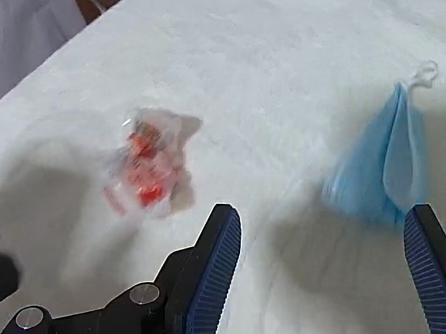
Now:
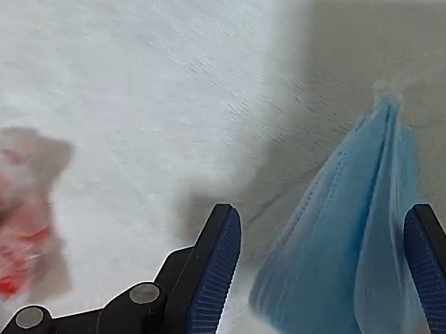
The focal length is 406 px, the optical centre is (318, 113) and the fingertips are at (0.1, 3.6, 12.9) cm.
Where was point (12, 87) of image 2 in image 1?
[148, 85]
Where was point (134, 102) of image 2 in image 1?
[247, 96]
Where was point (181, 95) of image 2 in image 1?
[278, 94]
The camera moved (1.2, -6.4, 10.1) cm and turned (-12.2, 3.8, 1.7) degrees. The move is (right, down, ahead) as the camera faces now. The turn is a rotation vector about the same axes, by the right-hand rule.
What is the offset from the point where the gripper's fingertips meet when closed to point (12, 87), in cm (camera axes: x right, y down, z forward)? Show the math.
In image 1: (148, 85)
Lens distortion: too large to triangulate
Depth ≈ 16.8 cm
Right of the camera ≈ -16.1 cm
Down from the camera ≈ -1.3 cm
Offset = (right, down, depth) - fingertips = (-16.1, -1.3, 16.8) - (0.1, 3.6, 12.9) = (-16.2, -4.9, 3.9) cm
Between the fingers? no
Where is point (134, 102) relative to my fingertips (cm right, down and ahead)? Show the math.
In image 1: (247, 96)
Lens distortion: noticeable, but triangulation still works here
Corrected for the turn = (247, 96) rotated by (12.2, -3.8, -1.7) degrees = (214, 9)
Shift in y = 9 - 102 = -93 px
Pixels from centre = 9 - 113 = -104 px
Depth = (focal length × move down - pixels from centre × move ahead) / shift = (406 × (-6.4) - (-104) × 10.1) / (-93) = (-2598.4 - (-1050.4)) / (-93) = -1548 / (-93) = 16.6 cm
Right of the camera ≈ -8.2 cm
Down from the camera ≈ -0.4 cm
Offset = (right, down, depth) - fingertips = (-8.2, -0.4, 16.6) - (0.1, 3.6, 12.9) = (-8.3, -4.0, 3.7) cm
Between the fingers? no
